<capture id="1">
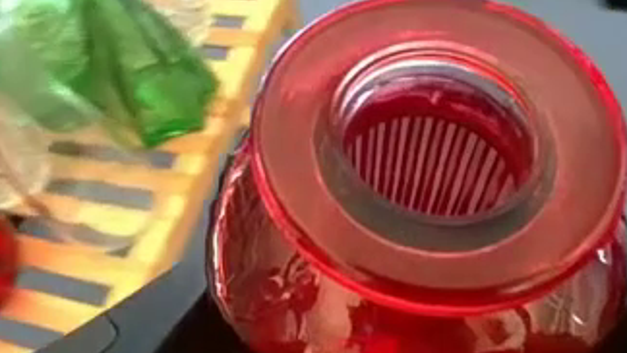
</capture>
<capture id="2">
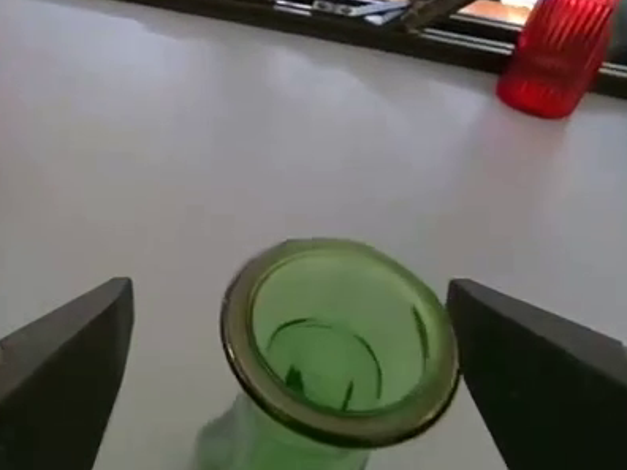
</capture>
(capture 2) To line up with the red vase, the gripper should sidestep right.
